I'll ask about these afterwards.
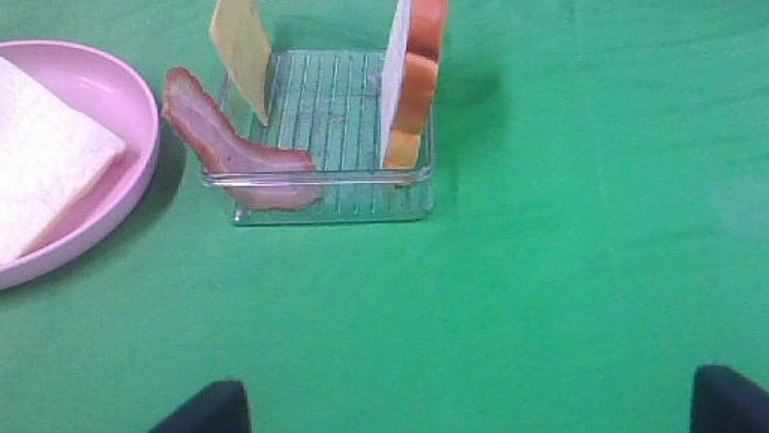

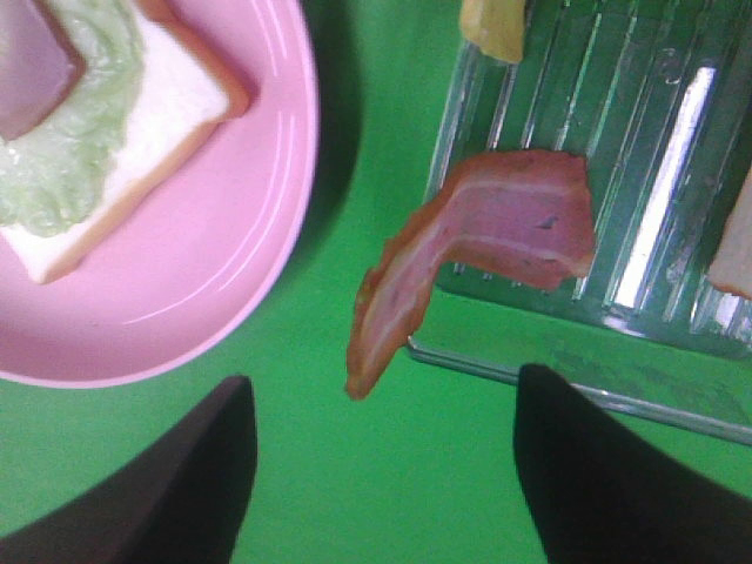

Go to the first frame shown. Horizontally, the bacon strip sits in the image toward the left.
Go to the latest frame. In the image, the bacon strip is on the right.
